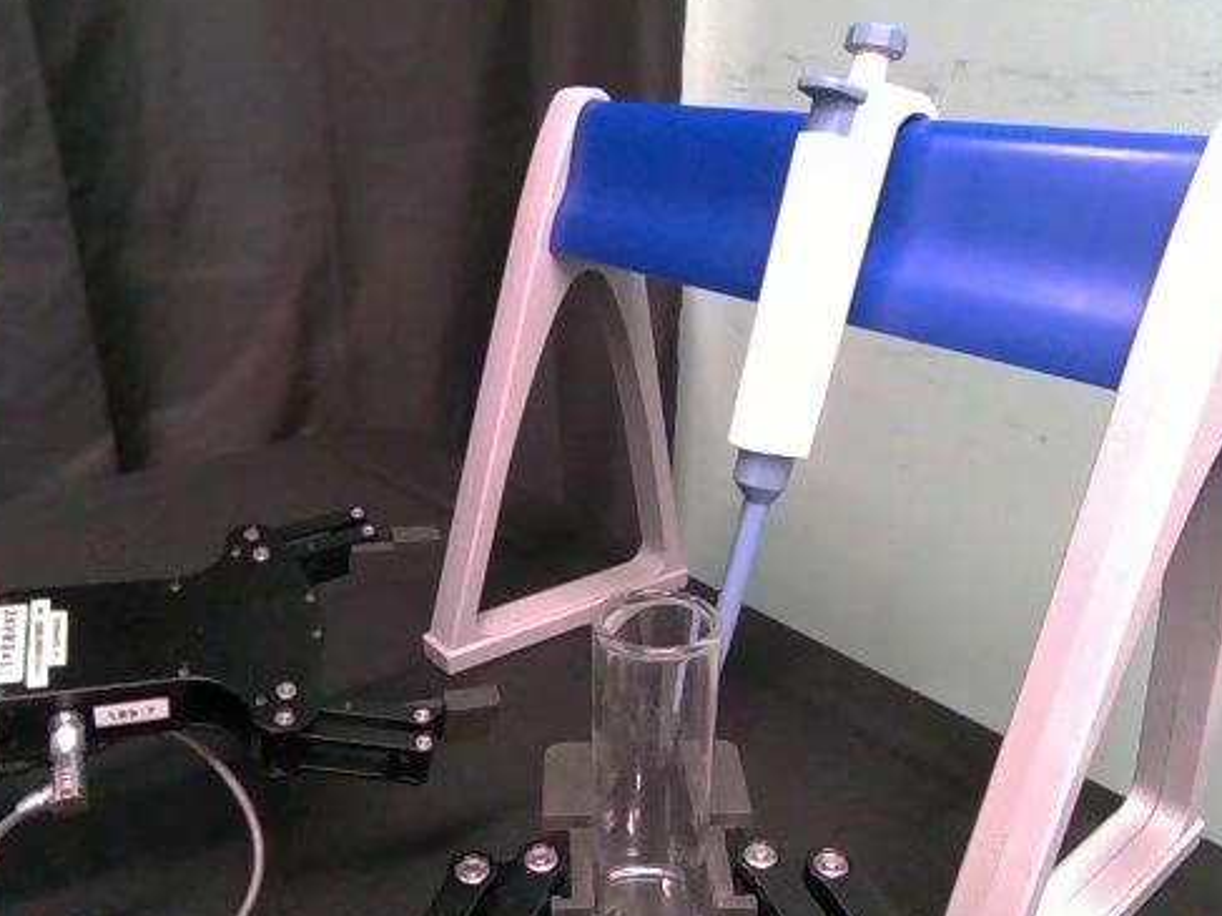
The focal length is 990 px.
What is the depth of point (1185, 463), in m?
0.25
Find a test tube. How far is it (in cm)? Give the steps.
Pixel: (653, 716)
Opposite edges: (593, 782), (708, 782)
Span in pixels = 708 - 593 = 115 px
Physical span: about 1.6 cm
Distance = focal length * physical span / span in pixels = 990 * 1.6 / 115 = 13.8 cm
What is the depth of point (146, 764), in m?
0.42
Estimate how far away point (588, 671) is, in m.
0.51
